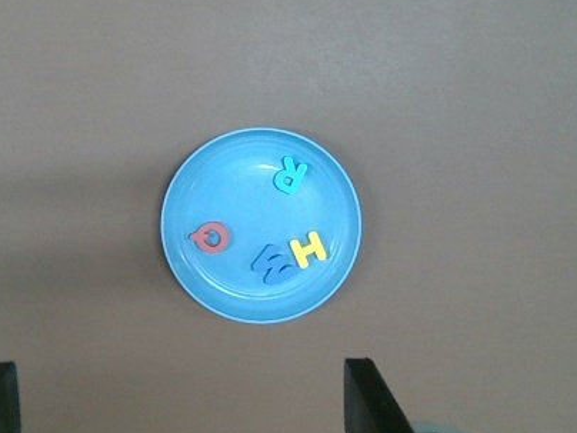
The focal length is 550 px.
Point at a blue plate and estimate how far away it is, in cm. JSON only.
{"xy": [262, 215], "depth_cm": 56.4}
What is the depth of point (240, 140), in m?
0.548
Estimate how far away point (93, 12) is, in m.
0.552
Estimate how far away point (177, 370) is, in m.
0.590
